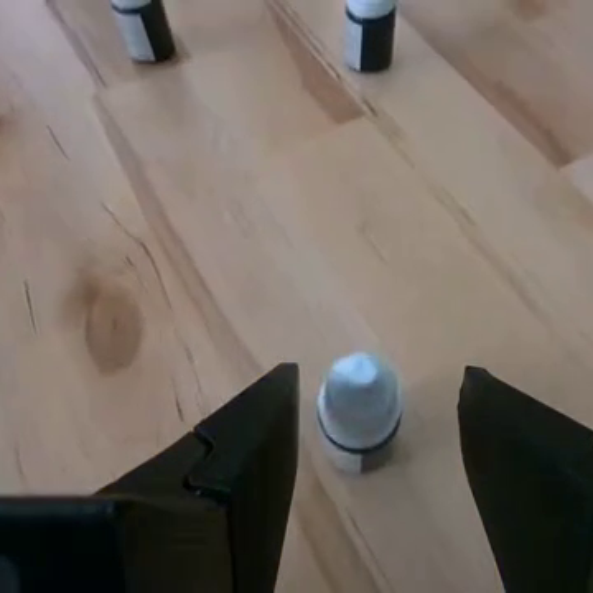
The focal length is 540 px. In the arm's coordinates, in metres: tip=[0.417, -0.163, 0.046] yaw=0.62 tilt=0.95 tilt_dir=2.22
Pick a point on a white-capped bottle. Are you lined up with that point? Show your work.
White-capped bottle: at (358, 410)
Where the gripper would land if it went straight down: (389, 394)
Offset right in the picture ≈ -0.007 m
Offset up in the picture ≈ -0.004 m
Picture right, in the arm's axes = (cos(yaw), sin(yaw)) = (cos(0.62), sin(0.62)) = (0.814, 0.581)
Picture up, in the arm's axes = (-sin(yaw), cos(yaw)) = (-0.581, 0.814)
Move = offset right × picture right + offset up × picture up = -0.007 × (0.814, 0.581) + (-0.004) × (-0.581, 0.814) = (-0.003, -0.007) m
Goal = tip + move = (0.417, -0.163) + (-0.003, -0.007) = (0.414, -0.170) m
Length of the move = √((-0.003)² + (-0.007)²) = 0.008 m
Lined up (within 0.02 m)? 0.008 < 0.02, so yes
